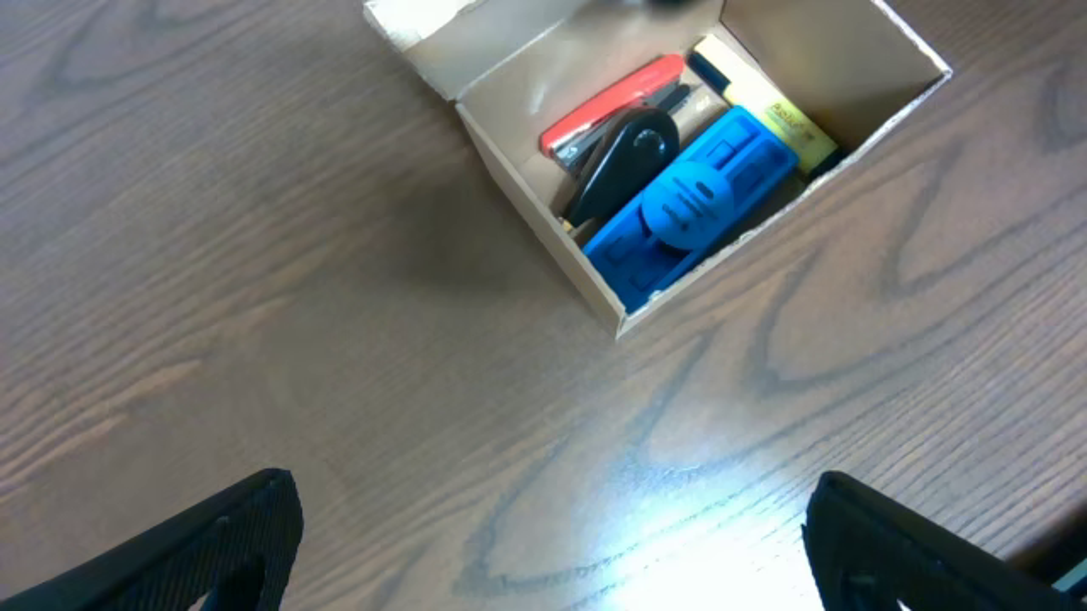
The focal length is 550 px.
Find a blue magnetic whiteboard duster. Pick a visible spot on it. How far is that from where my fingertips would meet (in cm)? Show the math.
Where the fingertips would meet: pixel (542, 501), depth ~ 9.5 cm
Blue magnetic whiteboard duster: pixel (654, 240), depth ~ 32.4 cm
Ahead = object depth - fingertip depth = 32.4 - 9.5 = 22.9 cm
Right of the fingertips ~ 6.4 cm
Down from the fingertips ~ -7.3 cm
Straight-line distance = sqrt(ahead**2 + right**2 + down**2) = sqrt(22.9**2 + 6.4**2 + (-7.3)**2) = 24.9 cm
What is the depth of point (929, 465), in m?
0.31
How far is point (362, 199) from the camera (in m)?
0.37
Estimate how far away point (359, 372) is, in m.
0.35
